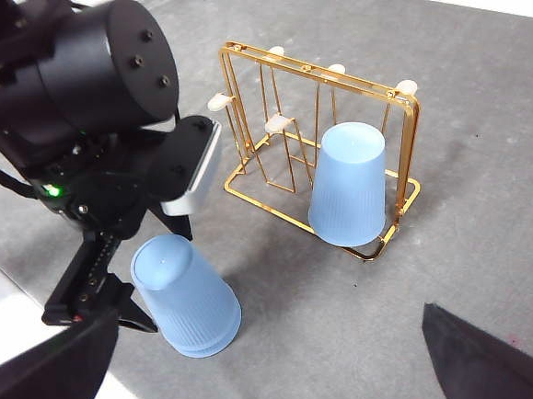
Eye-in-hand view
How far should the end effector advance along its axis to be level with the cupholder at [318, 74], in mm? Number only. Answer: 316
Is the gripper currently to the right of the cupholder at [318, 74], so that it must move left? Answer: No.
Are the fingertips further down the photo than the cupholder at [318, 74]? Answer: Yes.
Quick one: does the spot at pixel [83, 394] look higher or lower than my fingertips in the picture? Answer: Lower.
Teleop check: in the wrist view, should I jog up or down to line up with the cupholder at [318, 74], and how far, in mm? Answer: up 57
